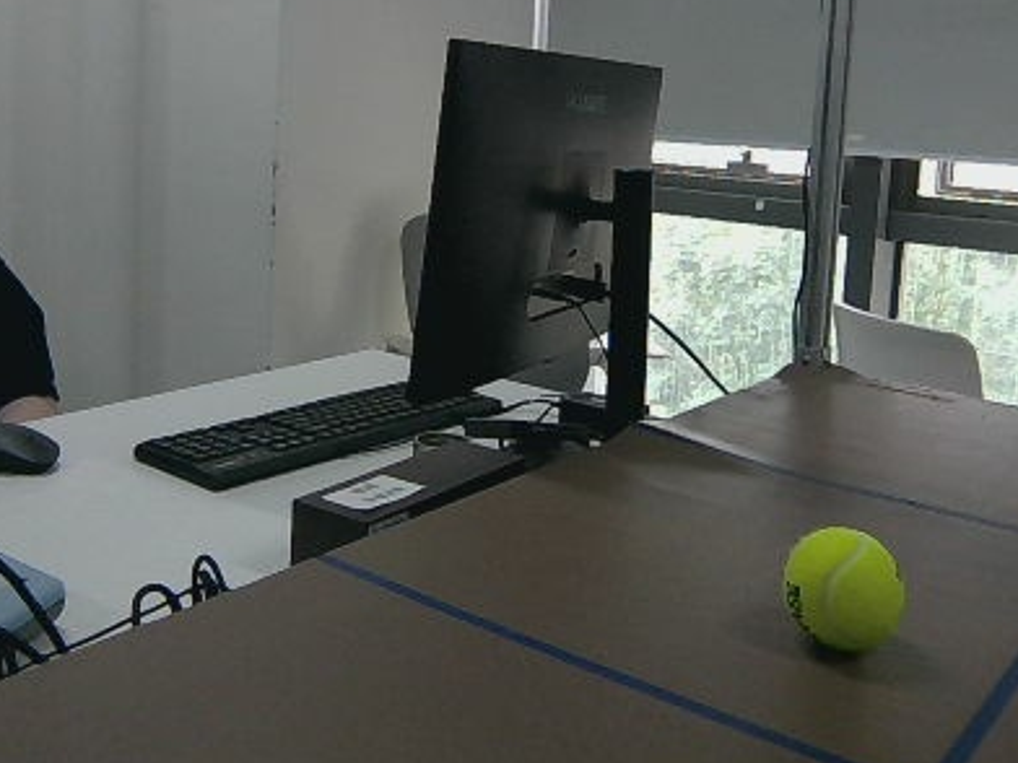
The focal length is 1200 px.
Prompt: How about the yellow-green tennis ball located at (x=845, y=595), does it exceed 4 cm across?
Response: yes

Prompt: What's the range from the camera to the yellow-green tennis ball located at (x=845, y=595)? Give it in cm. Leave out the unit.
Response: 67.6

